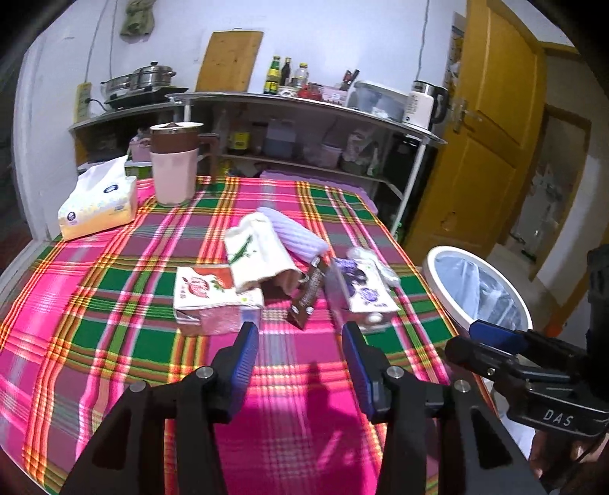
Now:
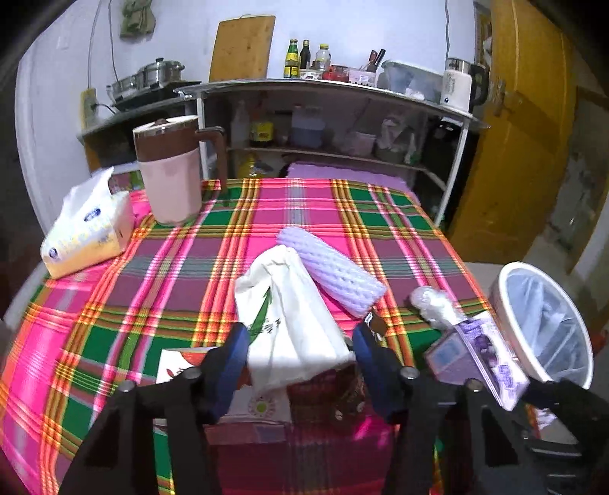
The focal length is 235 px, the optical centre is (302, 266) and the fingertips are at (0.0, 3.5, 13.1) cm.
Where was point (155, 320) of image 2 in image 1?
[163, 262]
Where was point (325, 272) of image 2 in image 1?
[287, 233]
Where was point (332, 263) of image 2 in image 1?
[292, 228]
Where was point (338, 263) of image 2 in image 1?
[296, 228]
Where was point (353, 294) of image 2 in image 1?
[304, 246]
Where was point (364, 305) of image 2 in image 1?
[311, 252]
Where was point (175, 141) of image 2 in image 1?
[182, 140]
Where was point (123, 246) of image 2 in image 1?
[133, 216]
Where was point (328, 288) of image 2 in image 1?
[289, 244]
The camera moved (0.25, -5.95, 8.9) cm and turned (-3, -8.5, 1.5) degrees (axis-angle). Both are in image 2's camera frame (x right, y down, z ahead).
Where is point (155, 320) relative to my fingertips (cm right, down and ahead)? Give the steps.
Same point in image 1: (163, 262)
Lens distortion: too large to triangulate
Depth by eye ≈ 16.8 cm
Right of the camera ≈ -12.6 cm
Down from the camera ≈ 4.6 cm
From the fingertips = (right, down, depth) - fingertips = (-12.6, 4.6, 16.8) - (0.0, 3.5, 13.1) = (-12.6, 1.1, 3.7) cm
If I closed now, would that point be between the fingertips? no
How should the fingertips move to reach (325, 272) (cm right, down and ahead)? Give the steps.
Same point in image 1: (287, 233)
Lens distortion: small
Corrected for the turn = (287, 233) rotated by (3, 8.5, -1.5) degrees = (321, 220)
Disparity in y = 220 - 272 = -52 px
Pixels from centre = 220 - 266 = -46 px
Depth = (focal length · move down - pixels from centre · move ahead) / disparity = (235 · (-5.95) - (-46) · 8.9) / (-52) = (-1398.25 - (-409.4)) / (-52) = -988.85 / (-52) = 19.0 cm
Right of the camera = (x - centre x) · depth / focal length = (325 - 302) · 19.0 / 235 = 1.9 cm
Down from the camera = (y - centre y) · depth / focal length = (272 - 266) · 19.0 / 235 = 0.5 cm
From the fingertips = (right, down, depth) - fingertips = (1.9, 0.5, 19.0) - (0.0, 3.5, 13.1) = (1.9, -3.0, 5.9) cm
If I closed now, would that point be between the fingertips? no
